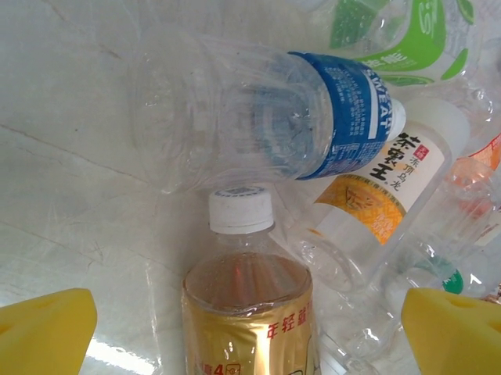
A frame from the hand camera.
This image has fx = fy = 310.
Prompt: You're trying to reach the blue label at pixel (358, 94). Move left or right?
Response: right

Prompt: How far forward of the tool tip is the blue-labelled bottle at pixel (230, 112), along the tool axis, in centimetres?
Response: 4.9

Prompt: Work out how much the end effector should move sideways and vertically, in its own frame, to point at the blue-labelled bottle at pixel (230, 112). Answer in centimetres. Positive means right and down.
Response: (-0.7, -4.7)

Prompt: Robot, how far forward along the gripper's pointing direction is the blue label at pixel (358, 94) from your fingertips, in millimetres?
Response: 79

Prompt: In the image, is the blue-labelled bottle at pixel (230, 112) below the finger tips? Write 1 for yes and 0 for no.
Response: 0

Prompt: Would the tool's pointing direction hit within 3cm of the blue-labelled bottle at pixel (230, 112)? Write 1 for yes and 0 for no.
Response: 0

